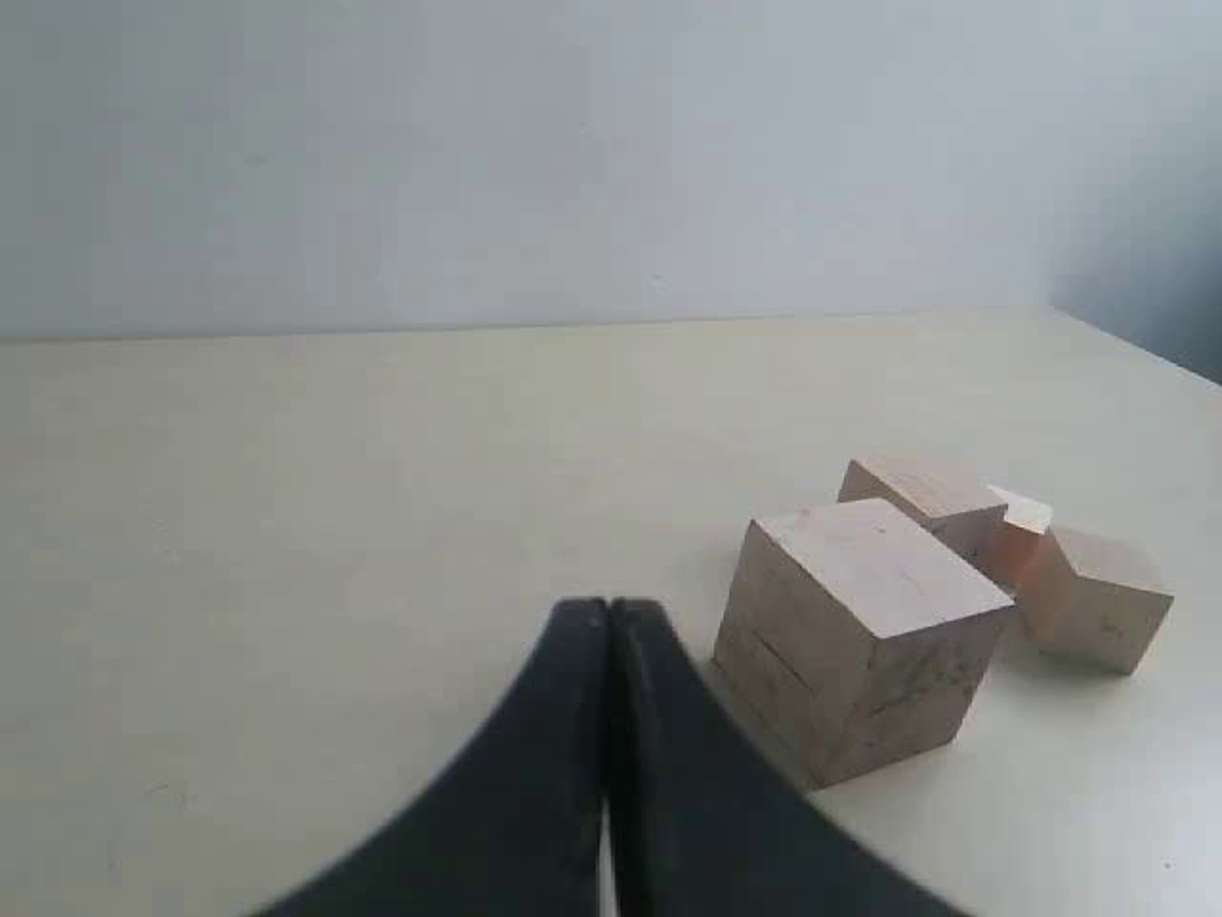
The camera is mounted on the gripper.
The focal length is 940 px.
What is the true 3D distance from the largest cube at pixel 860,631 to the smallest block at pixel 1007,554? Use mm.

220 mm

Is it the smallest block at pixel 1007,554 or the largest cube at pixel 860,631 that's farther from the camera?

the smallest block

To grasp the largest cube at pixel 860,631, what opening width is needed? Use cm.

11.9 cm

